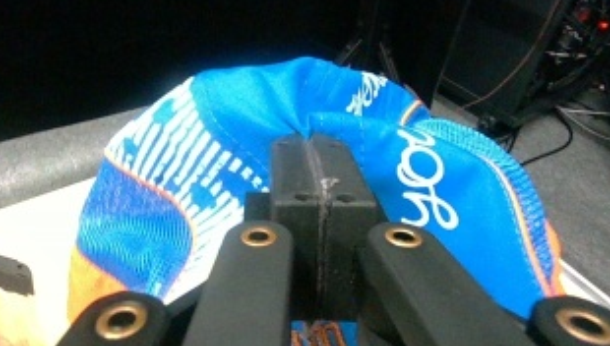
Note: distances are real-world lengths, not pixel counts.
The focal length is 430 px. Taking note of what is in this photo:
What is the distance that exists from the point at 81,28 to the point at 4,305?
0.881 metres

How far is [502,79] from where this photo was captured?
57.39 inches

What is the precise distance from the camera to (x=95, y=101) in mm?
1179

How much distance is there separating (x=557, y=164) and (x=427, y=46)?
614mm

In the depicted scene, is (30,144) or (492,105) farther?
(492,105)

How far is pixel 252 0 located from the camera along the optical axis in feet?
4.049

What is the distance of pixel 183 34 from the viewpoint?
1189 mm

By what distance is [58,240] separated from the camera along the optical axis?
41.4 cm

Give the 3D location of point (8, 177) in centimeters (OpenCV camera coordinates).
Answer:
(-80.1, 1.5, 107.7)

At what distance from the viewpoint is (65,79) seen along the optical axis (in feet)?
3.585

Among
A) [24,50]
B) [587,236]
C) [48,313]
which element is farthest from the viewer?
[587,236]

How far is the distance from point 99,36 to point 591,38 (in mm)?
1681

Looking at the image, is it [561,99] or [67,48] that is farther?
[561,99]

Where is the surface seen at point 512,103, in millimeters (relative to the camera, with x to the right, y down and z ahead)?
(694, -238, 1502)

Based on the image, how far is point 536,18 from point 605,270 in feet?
2.361

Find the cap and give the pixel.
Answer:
(284,103)

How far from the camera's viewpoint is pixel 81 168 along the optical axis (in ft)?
3.723

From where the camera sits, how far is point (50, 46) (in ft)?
3.324
